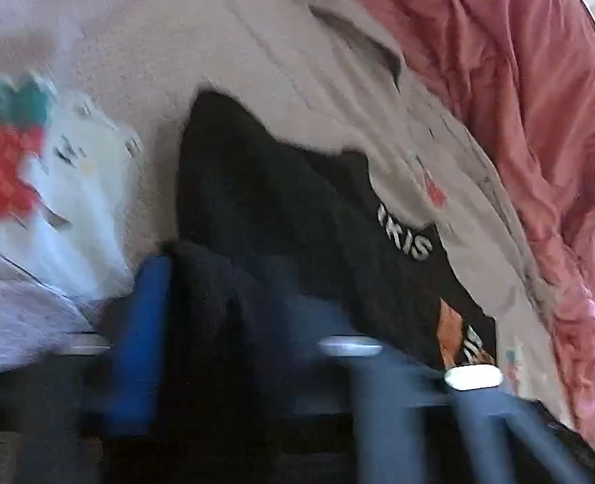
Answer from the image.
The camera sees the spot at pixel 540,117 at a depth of 64.4 centimeters.
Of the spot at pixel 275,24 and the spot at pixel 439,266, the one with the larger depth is the spot at pixel 439,266.
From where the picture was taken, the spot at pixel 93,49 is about 16.7 centimeters away.
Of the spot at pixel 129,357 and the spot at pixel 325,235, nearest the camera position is the spot at pixel 129,357.
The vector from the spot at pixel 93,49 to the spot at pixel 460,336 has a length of 34.3 centimeters.
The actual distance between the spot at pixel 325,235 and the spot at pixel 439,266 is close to 20.9 centimeters.
